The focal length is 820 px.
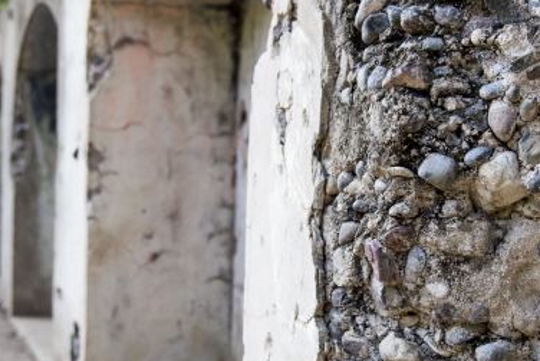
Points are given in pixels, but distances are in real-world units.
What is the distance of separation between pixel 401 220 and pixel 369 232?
0.20ft

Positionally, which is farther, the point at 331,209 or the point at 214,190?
the point at 214,190

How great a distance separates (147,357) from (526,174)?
244cm

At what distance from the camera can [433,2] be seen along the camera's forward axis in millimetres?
1310

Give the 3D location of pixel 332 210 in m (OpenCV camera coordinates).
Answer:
(0.11, 0.05, 1.40)

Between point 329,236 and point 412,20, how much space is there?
38 cm

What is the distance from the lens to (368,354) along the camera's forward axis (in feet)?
4.36

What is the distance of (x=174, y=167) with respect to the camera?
11.3 ft

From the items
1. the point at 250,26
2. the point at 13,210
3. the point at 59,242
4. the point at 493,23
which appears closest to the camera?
the point at 493,23

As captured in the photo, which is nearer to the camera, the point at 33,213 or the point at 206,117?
the point at 206,117

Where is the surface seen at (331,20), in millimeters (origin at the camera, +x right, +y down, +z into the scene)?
(107, -276, 1434)

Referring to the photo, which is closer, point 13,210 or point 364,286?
point 364,286

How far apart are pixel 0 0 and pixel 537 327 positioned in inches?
216

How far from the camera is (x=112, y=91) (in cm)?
338

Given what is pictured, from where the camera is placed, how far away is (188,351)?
134 inches

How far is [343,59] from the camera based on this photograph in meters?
1.40

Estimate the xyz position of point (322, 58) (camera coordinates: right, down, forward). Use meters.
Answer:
(0.09, -0.21, 1.42)

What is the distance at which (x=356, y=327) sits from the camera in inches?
53.2

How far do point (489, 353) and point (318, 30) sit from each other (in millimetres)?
623

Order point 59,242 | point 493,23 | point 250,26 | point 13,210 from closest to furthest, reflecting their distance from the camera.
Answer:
point 493,23, point 250,26, point 59,242, point 13,210

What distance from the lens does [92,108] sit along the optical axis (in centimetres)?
337

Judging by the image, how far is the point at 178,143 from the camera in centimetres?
345

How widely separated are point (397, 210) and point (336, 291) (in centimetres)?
19
